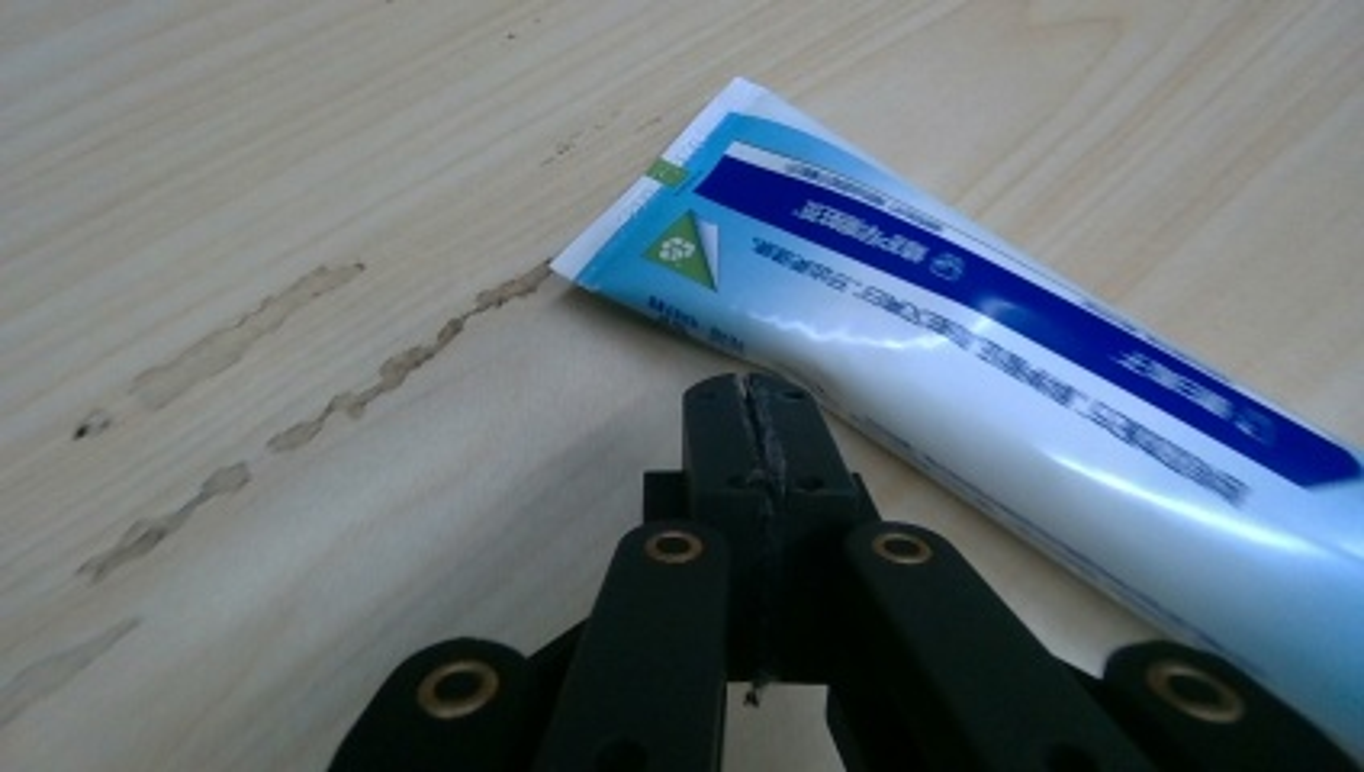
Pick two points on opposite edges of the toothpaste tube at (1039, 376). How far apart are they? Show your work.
Real size ≈ 4.2 cm
Endpoints: (966, 497), (1088, 296)
Size in the image = √((1088 - 966)² + (497 - 296)²) = 235 px
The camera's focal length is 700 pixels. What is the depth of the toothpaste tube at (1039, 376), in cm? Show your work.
Distance from the camera = focal length · real size / size in the image = 700 · 4.2 / 235 = 12.5 cm
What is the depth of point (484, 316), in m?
0.133
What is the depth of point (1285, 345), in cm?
13.9
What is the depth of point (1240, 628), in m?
0.107
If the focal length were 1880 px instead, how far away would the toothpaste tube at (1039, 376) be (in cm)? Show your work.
Distance from the camera = focal length · real size / size in the image = 1880 · 4.2 / 235 = 33.6 cm
